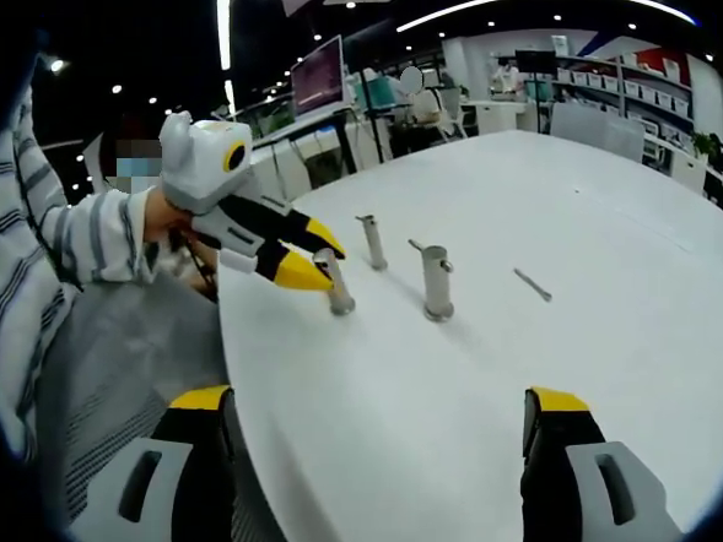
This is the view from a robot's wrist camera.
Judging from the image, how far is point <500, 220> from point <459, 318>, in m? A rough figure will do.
0.19
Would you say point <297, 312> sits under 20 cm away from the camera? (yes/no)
no
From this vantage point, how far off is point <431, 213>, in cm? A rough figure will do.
37
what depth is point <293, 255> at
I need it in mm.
210
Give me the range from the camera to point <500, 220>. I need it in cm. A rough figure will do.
32
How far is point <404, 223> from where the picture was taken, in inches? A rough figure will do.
15
